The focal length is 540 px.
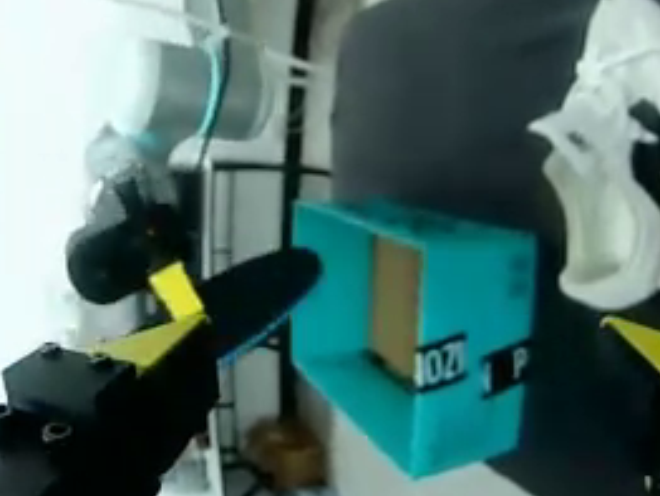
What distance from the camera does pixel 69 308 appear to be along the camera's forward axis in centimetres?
306.3

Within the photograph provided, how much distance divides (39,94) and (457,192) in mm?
2851

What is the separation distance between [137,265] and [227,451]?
3.64 m

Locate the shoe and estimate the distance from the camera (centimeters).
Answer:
(623,164), 36.6 centimeters

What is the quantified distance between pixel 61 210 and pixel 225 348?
9.942 ft

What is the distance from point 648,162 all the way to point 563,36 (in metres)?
0.22

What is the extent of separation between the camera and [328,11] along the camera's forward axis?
3.08 meters

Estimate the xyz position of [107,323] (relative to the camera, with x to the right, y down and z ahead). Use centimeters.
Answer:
(-128.0, 48.3, 287.6)

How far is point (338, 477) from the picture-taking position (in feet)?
10.37

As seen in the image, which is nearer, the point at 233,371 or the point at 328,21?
the point at 328,21

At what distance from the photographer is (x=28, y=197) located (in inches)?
111.40

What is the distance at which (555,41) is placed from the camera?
0.53m

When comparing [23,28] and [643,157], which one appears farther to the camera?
[23,28]

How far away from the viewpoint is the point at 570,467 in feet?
1.78

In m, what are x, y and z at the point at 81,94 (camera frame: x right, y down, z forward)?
(-1.490, -0.816, 2.810)

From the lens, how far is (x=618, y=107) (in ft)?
1.22

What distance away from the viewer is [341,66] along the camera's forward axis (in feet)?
3.53

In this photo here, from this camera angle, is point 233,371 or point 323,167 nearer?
point 323,167
